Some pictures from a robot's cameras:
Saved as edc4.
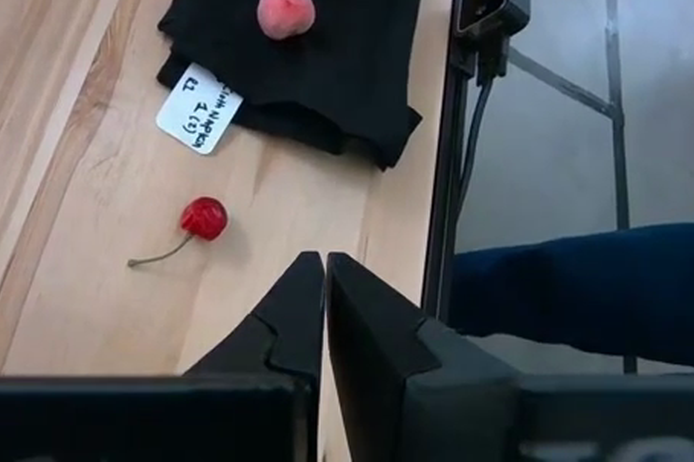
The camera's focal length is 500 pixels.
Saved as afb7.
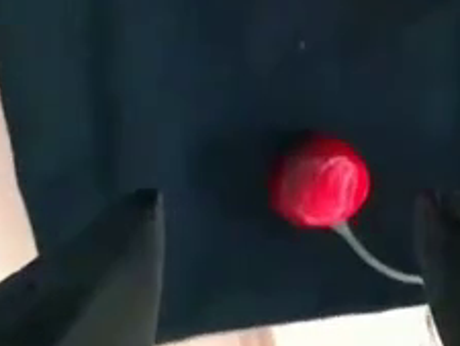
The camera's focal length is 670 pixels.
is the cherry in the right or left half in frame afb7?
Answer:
right
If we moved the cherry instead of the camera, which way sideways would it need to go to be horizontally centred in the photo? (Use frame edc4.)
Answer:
right
